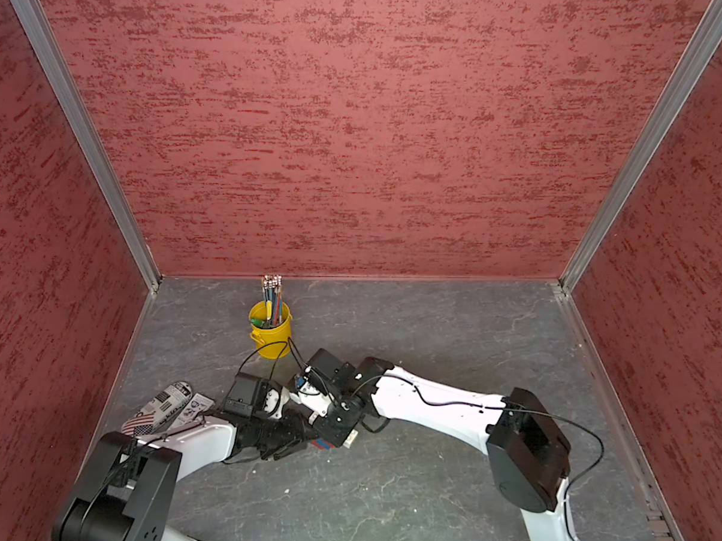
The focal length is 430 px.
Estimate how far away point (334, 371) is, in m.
0.704
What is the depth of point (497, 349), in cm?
109.7
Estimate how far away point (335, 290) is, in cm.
121.5
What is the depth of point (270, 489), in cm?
86.6
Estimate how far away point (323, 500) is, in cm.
85.4
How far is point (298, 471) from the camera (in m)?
0.887
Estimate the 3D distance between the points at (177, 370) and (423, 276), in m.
0.715
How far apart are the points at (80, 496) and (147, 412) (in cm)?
49.9
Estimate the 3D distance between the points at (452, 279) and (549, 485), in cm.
81.1
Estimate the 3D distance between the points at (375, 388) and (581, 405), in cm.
63.2
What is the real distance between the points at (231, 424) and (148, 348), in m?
0.534
